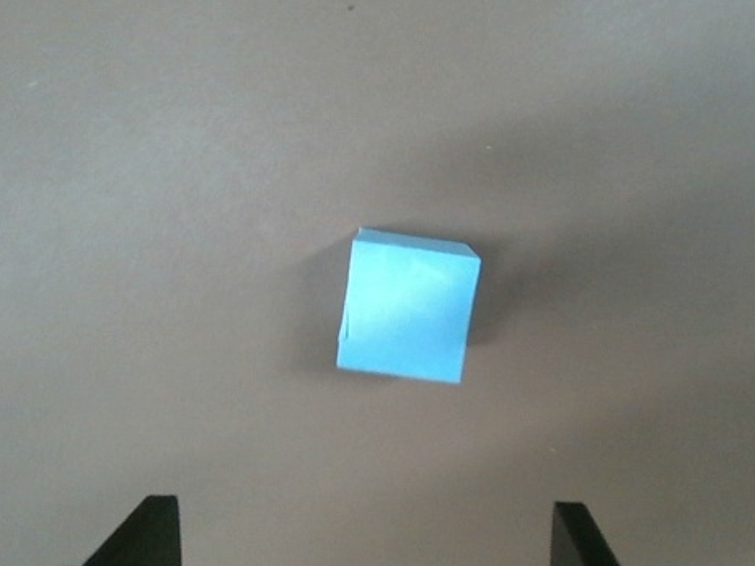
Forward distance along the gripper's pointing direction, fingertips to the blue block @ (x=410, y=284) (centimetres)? 13.6 cm
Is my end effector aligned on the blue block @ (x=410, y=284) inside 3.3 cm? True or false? false
